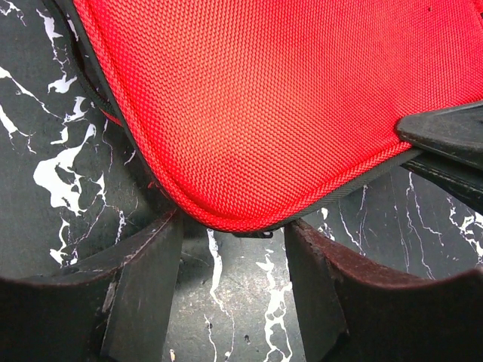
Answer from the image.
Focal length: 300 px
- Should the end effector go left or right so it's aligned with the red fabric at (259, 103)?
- Right.
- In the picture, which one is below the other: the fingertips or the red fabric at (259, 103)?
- The fingertips.
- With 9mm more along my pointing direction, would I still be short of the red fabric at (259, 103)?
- Yes.
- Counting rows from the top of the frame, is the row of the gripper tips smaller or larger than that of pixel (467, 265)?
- Smaller.
